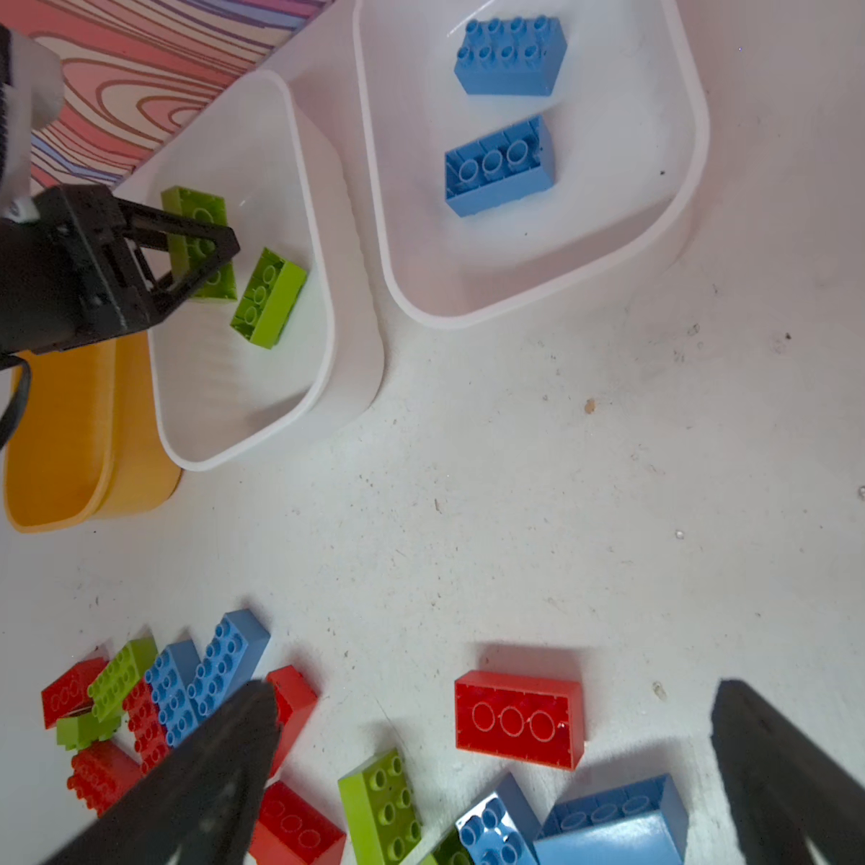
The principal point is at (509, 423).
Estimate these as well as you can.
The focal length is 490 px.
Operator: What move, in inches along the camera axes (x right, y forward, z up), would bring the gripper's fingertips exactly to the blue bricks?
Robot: (0.3, 7.4, 7.6)
